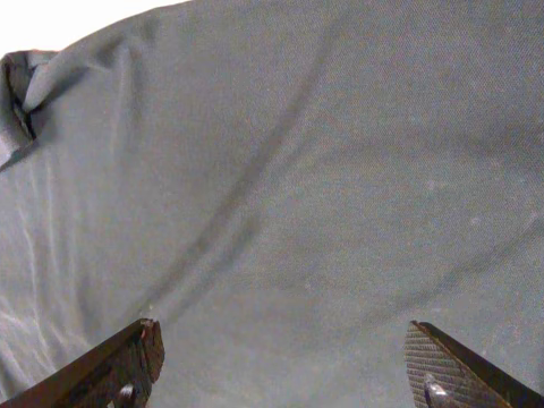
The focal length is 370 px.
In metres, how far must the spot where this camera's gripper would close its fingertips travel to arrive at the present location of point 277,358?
0.168

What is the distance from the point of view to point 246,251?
0.233 m

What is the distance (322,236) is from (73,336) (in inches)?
10.30

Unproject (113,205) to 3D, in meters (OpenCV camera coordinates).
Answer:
(-0.114, 0.001, 0.268)

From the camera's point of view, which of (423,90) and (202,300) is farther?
(202,300)

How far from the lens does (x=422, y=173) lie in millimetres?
179

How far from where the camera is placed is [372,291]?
0.681 ft

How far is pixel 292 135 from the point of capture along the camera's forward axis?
7.89 inches

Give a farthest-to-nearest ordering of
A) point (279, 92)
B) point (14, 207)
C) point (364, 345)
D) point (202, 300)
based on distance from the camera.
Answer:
point (14, 207) > point (202, 300) > point (364, 345) > point (279, 92)

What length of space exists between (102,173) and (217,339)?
0.471 feet

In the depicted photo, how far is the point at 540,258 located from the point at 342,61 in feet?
0.438

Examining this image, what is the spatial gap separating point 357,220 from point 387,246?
0.021 metres

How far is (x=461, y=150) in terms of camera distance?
0.170 m

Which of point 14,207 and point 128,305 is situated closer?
point 128,305

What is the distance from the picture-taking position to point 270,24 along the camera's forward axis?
188 mm

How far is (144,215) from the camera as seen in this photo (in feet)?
0.850

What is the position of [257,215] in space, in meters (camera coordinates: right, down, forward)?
(-0.008, 0.007, 0.223)

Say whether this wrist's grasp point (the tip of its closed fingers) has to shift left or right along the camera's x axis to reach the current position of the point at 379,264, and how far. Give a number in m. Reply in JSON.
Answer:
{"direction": "right", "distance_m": 0.056}

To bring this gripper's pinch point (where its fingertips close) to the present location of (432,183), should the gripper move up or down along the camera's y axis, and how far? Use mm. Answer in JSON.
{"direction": "up", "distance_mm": 45}

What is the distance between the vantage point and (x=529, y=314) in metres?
0.177

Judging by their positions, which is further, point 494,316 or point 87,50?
point 87,50

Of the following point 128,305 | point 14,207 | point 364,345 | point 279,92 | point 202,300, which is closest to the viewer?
point 279,92

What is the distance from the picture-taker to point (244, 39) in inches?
7.72

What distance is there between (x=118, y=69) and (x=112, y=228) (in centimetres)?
11.3

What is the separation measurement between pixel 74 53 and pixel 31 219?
148mm

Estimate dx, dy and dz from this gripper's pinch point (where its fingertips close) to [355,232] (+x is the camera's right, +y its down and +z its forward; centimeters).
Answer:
(4.3, -1.9, 10.7)

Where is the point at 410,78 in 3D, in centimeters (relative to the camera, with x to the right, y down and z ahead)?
(6.5, -5.9, 17.0)
